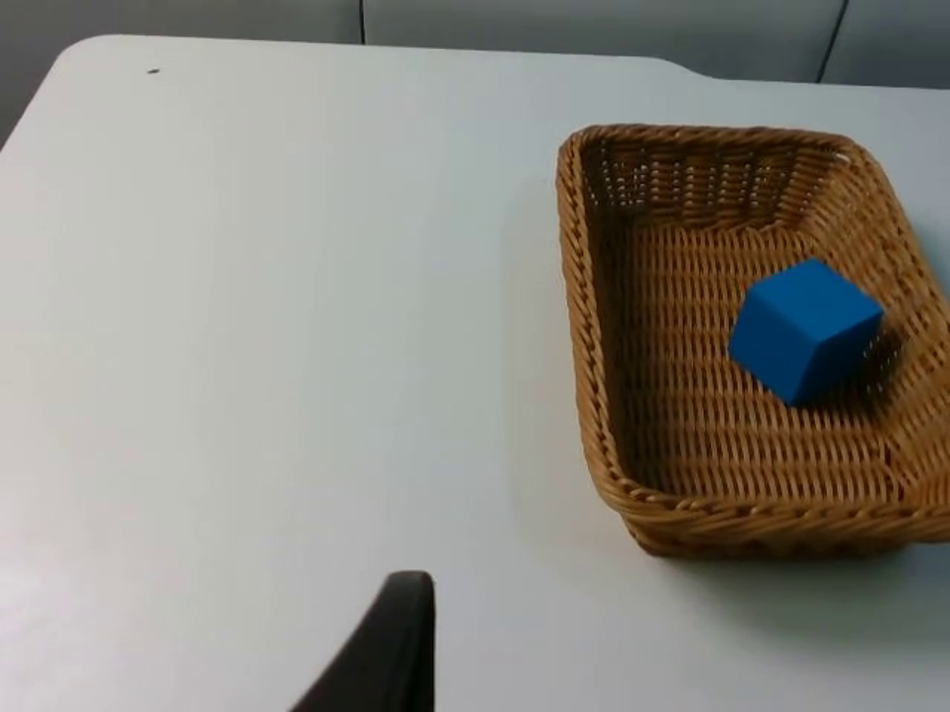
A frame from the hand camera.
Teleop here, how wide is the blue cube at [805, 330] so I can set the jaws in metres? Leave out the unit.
0.078

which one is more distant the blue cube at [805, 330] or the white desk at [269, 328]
white desk

